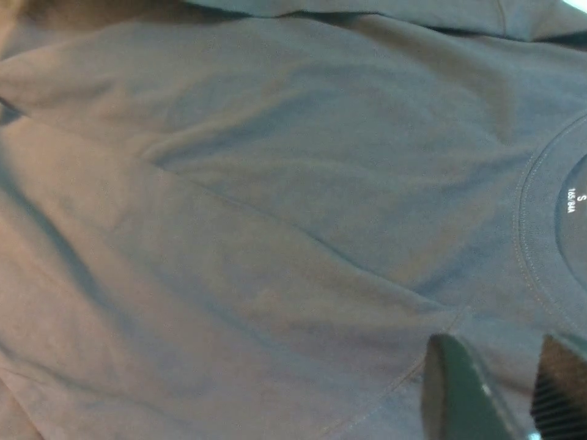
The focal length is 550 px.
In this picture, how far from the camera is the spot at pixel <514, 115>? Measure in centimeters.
39 centimeters
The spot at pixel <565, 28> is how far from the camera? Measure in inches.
17 inches
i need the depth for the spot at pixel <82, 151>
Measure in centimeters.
41 centimeters
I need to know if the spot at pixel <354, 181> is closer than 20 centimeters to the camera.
nope
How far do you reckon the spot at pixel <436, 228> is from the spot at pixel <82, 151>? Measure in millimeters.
255 millimeters
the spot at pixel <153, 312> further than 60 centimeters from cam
nope
